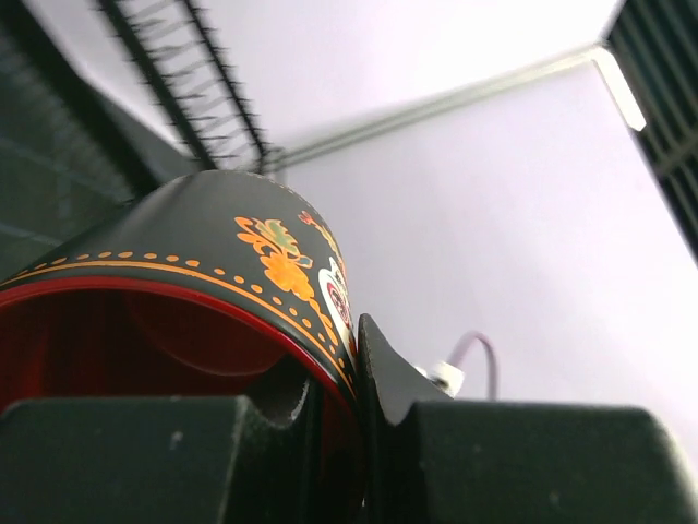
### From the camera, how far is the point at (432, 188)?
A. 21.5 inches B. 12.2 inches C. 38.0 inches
C. 38.0 inches

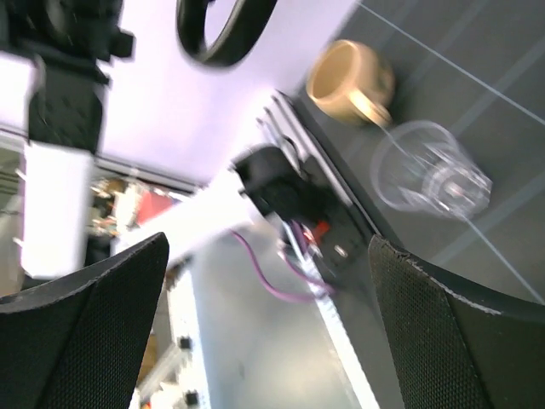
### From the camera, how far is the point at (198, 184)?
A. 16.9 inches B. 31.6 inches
B. 31.6 inches

